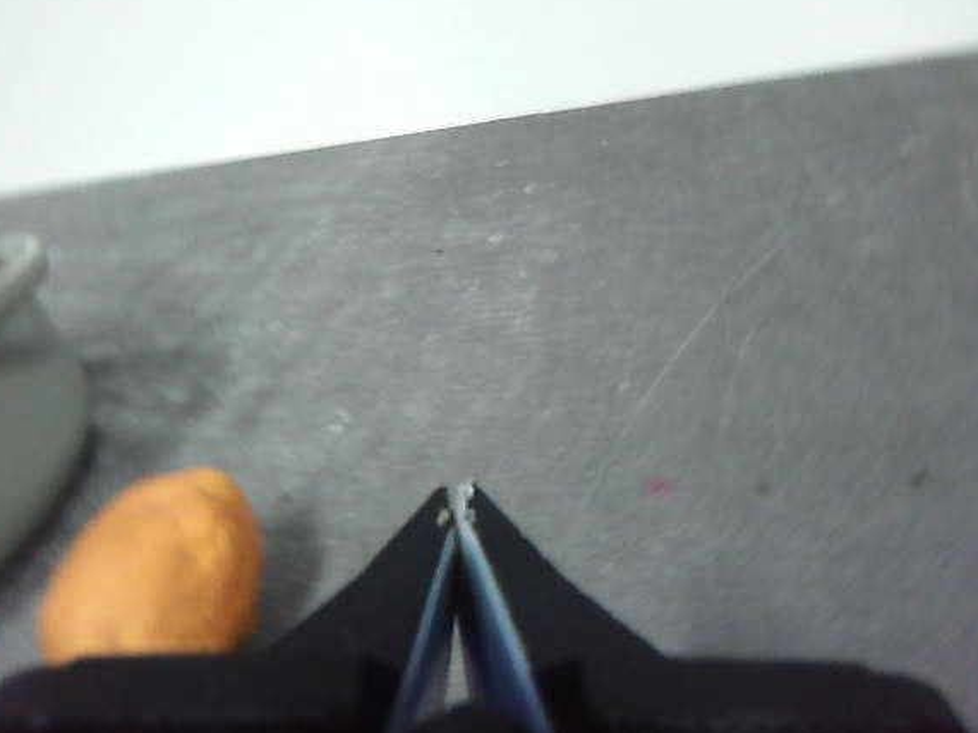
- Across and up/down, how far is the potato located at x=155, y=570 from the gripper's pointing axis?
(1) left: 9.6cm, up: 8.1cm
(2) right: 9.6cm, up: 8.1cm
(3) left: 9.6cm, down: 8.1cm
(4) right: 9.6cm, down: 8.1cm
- 3
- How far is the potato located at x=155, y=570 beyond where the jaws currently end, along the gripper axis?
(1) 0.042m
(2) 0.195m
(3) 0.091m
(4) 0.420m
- 3
